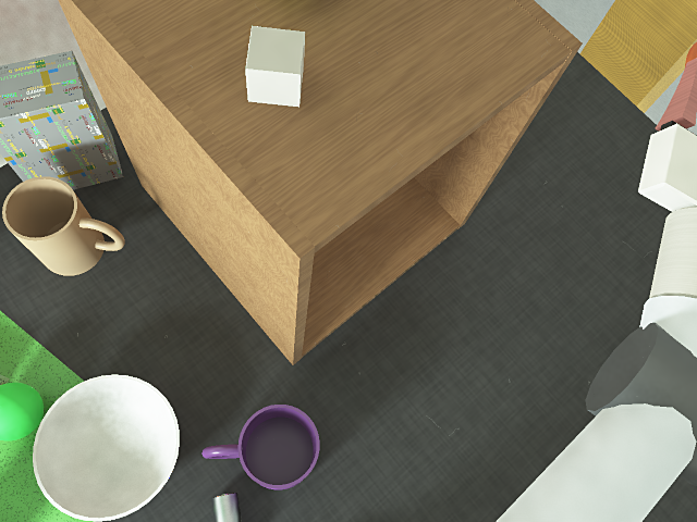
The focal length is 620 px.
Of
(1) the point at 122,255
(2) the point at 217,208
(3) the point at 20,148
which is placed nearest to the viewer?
(2) the point at 217,208

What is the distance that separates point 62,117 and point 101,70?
0.463ft

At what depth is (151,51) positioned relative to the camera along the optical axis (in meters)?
0.430

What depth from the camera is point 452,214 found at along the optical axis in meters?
0.759

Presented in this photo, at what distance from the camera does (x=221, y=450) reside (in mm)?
588

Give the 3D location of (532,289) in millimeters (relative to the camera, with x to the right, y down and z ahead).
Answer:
(221, 35, 752)

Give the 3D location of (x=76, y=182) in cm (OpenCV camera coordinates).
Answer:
(-31.7, -9.2, 72.9)

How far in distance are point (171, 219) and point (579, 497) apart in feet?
1.745

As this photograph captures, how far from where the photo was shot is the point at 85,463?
0.631 meters

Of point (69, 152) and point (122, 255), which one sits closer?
point (69, 152)

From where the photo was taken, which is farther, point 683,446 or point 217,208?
point 217,208

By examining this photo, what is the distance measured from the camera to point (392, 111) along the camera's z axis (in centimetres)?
43.2

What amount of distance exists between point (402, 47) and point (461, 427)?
0.419 meters

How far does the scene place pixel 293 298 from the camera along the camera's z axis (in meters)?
0.472

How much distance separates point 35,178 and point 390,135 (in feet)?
1.321

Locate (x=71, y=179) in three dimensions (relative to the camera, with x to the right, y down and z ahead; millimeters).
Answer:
(-320, -94, 721)

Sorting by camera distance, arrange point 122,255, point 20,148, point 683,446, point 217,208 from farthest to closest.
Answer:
point 122,255, point 20,148, point 217,208, point 683,446

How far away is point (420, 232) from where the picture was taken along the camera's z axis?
75.2cm

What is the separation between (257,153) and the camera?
41.0 cm

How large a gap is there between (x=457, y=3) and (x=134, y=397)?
0.486 metres

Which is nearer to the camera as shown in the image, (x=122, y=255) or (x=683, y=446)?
(x=683, y=446)

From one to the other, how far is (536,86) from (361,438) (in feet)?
1.299

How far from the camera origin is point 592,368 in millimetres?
724
